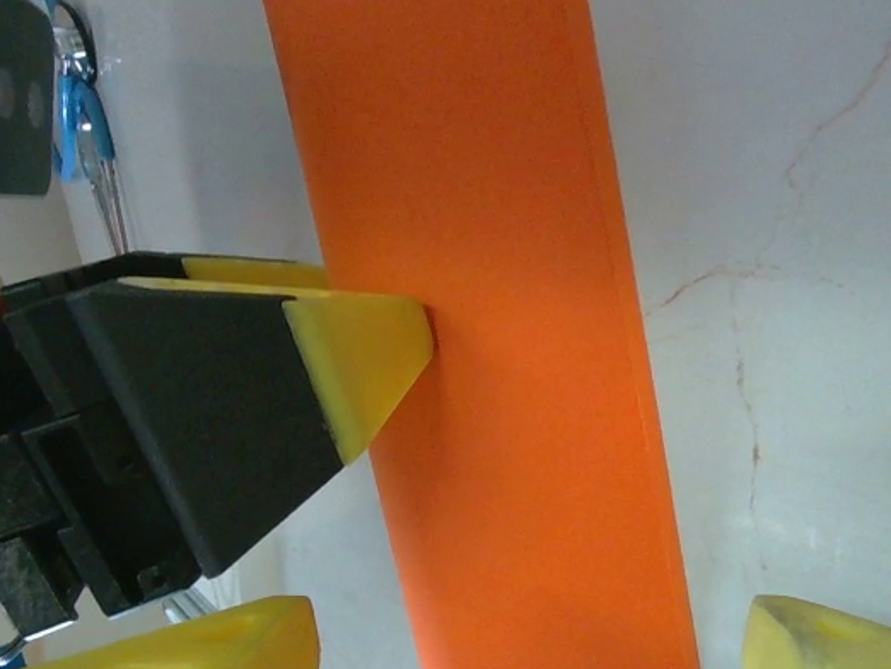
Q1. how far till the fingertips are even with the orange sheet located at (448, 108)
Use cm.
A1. Close to 10.7 centimetres.

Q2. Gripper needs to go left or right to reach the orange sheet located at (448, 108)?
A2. Left.

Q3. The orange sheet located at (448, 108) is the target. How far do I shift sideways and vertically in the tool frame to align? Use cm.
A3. It's 2.0 centimetres left and 6.1 centimetres up in the gripper's frame.

